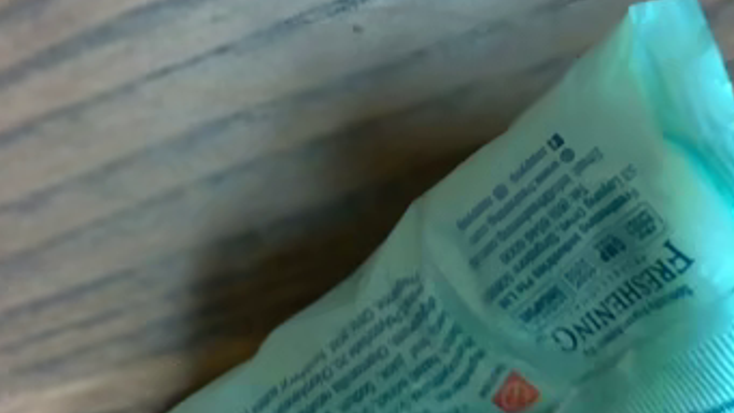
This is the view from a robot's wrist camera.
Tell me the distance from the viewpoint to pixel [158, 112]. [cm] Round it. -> 11 cm
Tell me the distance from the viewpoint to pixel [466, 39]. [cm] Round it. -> 11 cm
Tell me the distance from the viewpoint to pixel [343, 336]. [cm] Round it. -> 10 cm
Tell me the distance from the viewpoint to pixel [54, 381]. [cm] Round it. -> 12 cm
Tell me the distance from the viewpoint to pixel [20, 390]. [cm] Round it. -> 12 cm
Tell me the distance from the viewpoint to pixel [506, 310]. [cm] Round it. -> 10 cm
